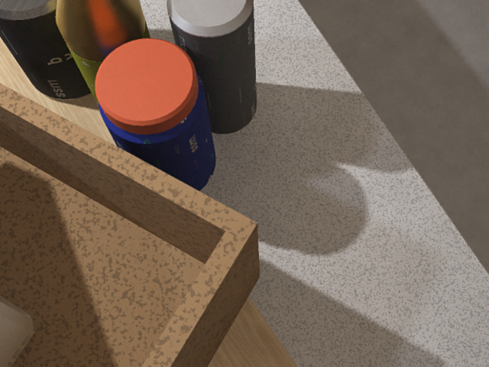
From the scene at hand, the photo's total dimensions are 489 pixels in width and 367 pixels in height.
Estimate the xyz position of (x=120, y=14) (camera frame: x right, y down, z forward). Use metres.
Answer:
(-0.075, -0.102, 0.361)

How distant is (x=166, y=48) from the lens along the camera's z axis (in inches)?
14.14

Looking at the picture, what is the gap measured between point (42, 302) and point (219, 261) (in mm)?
178

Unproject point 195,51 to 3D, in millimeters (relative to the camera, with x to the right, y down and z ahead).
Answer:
(-31, -82, 370)

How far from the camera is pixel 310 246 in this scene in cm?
43.6

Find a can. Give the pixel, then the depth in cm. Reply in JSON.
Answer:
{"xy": [220, 56], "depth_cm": 37.2}

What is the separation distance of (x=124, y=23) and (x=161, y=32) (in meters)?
0.150

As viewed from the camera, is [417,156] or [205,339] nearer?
[205,339]

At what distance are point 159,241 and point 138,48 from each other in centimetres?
14.6

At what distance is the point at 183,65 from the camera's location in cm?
35.4

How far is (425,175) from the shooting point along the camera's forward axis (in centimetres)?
116.9

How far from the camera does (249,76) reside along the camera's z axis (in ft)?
1.358

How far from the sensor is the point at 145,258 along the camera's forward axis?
433 millimetres

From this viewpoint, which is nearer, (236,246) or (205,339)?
(236,246)

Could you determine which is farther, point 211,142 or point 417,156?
point 417,156

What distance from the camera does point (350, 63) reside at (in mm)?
1273

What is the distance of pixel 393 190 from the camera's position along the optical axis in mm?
450

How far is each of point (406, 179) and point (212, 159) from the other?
148 millimetres
